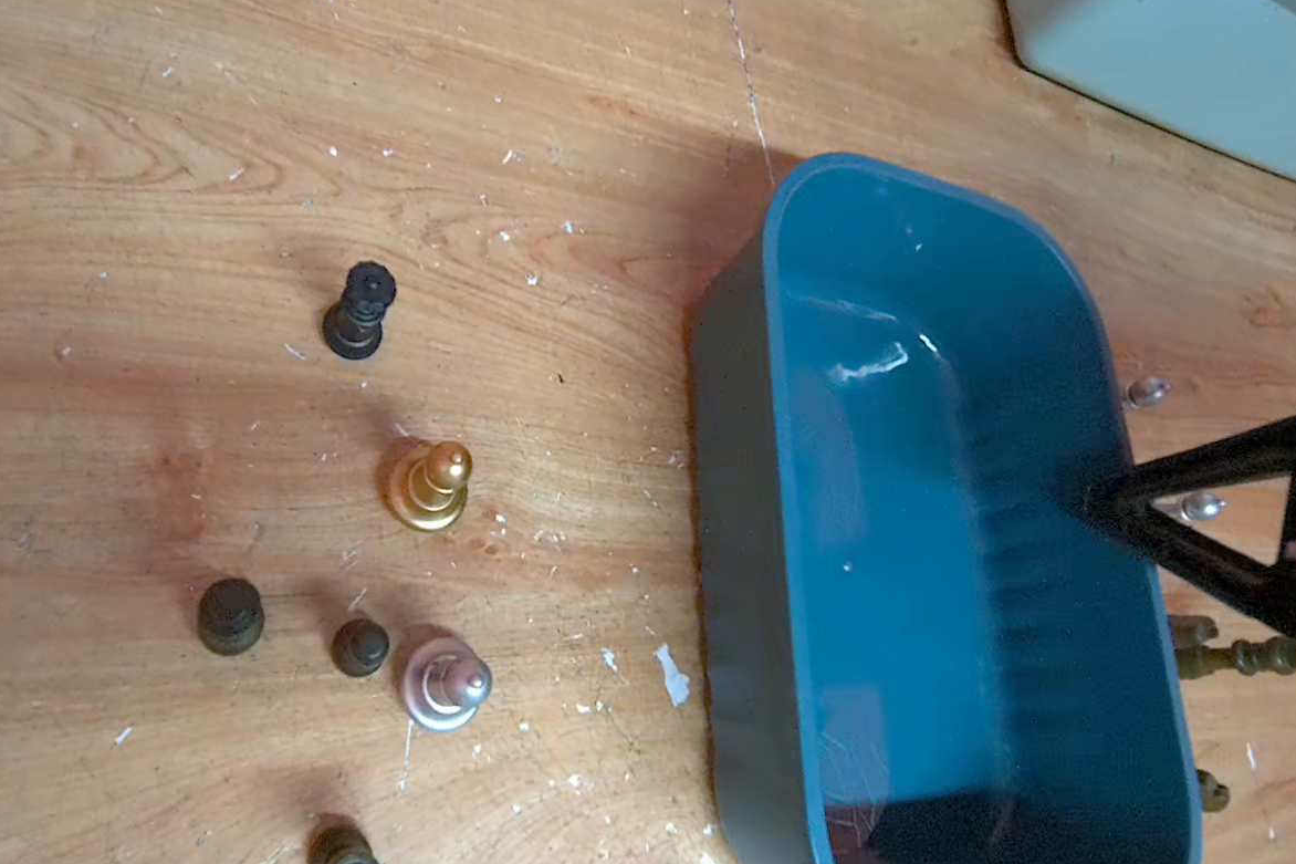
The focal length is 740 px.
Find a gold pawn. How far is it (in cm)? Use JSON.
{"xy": [428, 480], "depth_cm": 22.2}
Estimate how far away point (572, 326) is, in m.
0.276
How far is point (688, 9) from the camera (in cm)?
33.5
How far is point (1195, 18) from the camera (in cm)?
38.2
